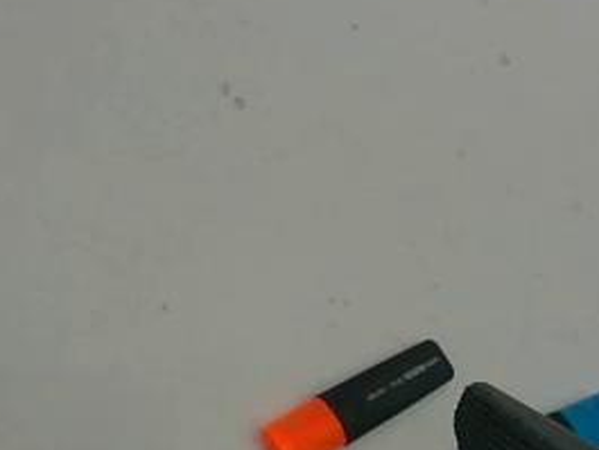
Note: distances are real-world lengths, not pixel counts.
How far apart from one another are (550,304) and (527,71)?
159 mm

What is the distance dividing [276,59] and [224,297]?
155 mm

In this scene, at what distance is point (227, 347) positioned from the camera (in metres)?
0.426

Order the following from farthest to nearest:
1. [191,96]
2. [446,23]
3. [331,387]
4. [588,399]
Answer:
[446,23] → [191,96] → [588,399] → [331,387]

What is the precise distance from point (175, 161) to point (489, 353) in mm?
194

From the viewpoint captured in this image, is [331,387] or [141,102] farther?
[141,102]

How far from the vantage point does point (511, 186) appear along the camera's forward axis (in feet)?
1.720

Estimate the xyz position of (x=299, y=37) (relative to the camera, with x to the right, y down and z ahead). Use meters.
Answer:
(-0.001, -0.110, 0.532)

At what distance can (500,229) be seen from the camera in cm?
50.7

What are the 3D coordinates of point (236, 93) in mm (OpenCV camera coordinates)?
(-36, -72, 499)

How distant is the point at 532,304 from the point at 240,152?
0.587 ft

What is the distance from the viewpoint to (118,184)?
451mm

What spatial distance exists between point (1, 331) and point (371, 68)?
0.877 feet

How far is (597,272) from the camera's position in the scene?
20.18 inches

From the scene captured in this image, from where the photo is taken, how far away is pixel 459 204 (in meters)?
0.507

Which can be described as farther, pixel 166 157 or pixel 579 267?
pixel 579 267

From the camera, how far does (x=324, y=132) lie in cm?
50.4

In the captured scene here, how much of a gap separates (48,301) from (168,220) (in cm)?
7.6

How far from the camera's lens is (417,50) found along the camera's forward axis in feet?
1.814

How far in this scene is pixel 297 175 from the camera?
0.485 meters

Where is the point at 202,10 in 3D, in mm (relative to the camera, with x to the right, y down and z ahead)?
(-57, -124, 521)

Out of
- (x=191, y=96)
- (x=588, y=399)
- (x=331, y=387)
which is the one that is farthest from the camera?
(x=191, y=96)

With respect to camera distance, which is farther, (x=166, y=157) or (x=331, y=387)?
(x=166, y=157)
